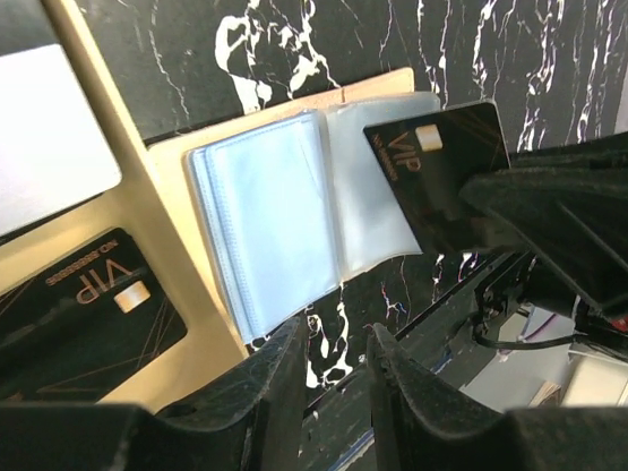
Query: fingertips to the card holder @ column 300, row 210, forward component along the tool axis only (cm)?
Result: approximately 7.6 centimetres
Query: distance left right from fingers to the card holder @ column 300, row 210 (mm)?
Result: 18 millimetres to the left
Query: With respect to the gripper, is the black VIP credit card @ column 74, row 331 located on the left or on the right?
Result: left
